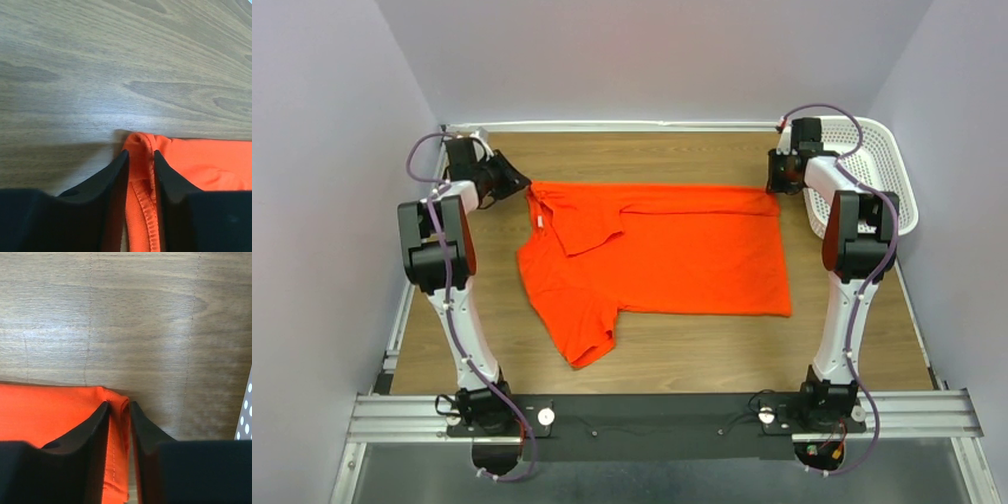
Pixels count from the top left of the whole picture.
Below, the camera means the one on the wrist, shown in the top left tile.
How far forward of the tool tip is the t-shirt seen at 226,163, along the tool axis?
4.9 centimeters
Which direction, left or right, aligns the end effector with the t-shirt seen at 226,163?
Right
